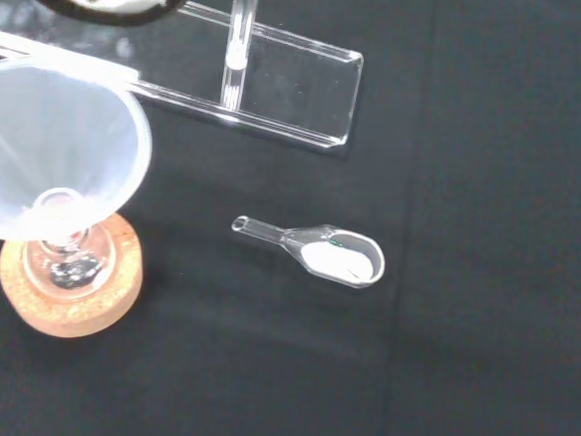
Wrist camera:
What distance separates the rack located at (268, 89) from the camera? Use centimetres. Maybe 49.5 centimetres.
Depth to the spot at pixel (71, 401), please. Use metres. Its depth is about 0.359 metres.
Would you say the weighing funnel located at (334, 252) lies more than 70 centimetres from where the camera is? No
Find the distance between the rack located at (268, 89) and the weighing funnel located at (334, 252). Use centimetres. About 15.8 centimetres, straight-line.
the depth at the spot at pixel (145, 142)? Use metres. It's roughly 0.274 metres from the lens.
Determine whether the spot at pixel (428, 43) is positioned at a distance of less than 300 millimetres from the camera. No
